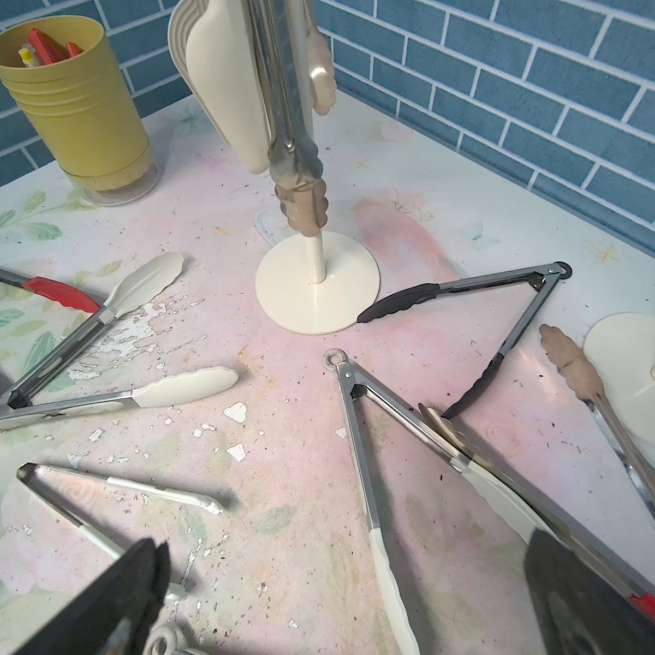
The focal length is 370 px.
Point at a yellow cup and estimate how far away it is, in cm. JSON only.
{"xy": [70, 96], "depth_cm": 38.2}
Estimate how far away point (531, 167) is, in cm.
52.1
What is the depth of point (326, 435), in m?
0.337
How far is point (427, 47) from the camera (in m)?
0.529
